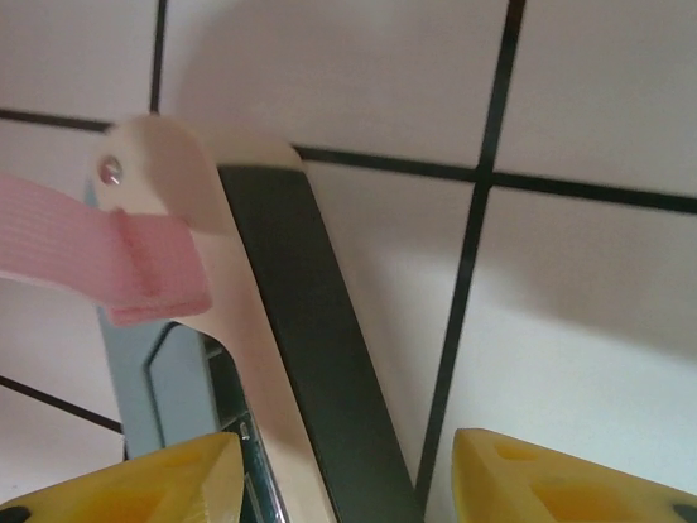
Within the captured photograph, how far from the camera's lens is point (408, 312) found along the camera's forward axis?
13.0 centimetres

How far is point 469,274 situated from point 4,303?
17.1cm

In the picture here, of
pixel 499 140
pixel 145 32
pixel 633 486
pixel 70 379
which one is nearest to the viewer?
pixel 633 486

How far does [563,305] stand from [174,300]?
3.40 inches

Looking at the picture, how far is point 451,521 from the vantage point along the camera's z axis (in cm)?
13.1

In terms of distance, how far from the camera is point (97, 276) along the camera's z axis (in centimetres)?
8.1

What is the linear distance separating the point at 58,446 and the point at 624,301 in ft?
0.633

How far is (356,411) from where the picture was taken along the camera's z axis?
0.117 meters

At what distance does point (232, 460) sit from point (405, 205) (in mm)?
73

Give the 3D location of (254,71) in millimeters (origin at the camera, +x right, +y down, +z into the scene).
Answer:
(-26, -53, 139)

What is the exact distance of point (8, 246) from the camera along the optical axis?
0.070 m

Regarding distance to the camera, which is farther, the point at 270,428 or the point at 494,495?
the point at 270,428

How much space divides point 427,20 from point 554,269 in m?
0.067

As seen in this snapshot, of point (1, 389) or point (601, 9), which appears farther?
point (1, 389)

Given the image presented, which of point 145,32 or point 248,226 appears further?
point 145,32

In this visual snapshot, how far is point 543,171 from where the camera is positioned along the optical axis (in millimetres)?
116

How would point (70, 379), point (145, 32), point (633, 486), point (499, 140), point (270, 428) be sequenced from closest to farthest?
point (633, 486) < point (270, 428) < point (499, 140) < point (145, 32) < point (70, 379)

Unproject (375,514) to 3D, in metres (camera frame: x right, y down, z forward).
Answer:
(0.006, 0.057, 0.111)

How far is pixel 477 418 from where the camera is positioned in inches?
4.98

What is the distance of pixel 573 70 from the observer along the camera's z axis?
11.2 cm

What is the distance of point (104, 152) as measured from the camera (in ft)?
0.347

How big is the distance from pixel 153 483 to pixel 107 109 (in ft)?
0.422

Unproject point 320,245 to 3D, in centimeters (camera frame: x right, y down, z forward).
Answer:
(-0.7, -0.4, 12.6)
